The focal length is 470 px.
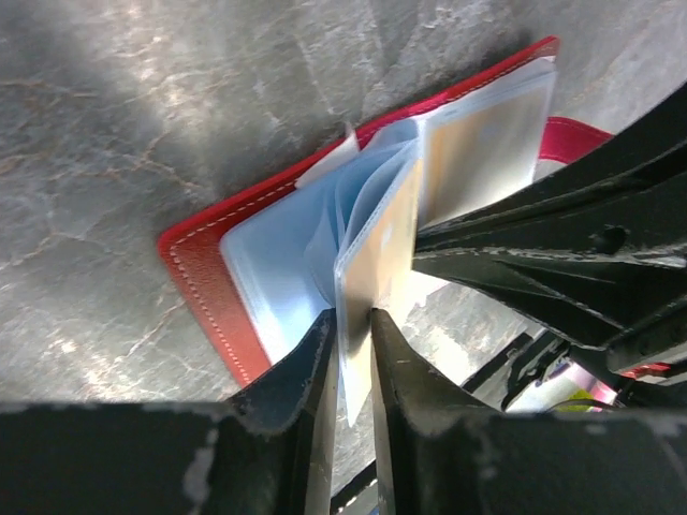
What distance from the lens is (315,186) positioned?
0.459ft

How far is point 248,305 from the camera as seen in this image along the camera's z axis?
0.153 m

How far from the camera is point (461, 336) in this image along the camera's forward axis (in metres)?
0.294

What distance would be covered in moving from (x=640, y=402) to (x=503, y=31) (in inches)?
14.44

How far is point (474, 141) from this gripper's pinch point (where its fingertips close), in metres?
0.081

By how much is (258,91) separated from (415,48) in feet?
0.176

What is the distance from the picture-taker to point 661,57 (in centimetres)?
25.3

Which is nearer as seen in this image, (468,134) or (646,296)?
(646,296)

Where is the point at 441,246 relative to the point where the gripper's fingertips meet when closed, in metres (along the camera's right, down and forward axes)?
(0.033, -0.023, 0.021)

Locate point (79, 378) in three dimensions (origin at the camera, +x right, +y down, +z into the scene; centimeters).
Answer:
(-7.2, 3.3, 13.0)

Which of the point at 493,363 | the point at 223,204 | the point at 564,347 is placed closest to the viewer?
the point at 223,204

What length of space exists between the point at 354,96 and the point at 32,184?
0.273 ft

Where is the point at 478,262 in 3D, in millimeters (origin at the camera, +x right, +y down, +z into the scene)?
(49, 2, 166)

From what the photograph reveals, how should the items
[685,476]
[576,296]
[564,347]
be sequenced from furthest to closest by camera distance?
[564,347] > [576,296] > [685,476]

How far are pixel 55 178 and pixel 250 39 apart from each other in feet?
0.171

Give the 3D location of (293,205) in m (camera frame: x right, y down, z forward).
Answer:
(-0.015, -0.015, 0.139)

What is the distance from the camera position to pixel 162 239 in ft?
0.399

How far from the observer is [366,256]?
0.129 metres

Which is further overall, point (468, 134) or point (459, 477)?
point (468, 134)

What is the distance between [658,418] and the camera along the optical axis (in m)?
0.032

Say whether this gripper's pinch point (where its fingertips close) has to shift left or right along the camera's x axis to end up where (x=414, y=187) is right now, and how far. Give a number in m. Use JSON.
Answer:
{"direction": "right", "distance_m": 0.020}

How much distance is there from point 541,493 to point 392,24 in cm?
12.8

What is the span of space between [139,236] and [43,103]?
1.46 inches

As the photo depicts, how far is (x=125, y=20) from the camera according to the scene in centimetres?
9.1

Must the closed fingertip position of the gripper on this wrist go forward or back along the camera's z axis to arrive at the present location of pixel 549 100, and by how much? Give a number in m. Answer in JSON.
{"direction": "forward", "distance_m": 0.039}

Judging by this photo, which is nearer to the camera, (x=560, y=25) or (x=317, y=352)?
(x=317, y=352)

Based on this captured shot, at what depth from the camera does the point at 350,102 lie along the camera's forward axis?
135mm
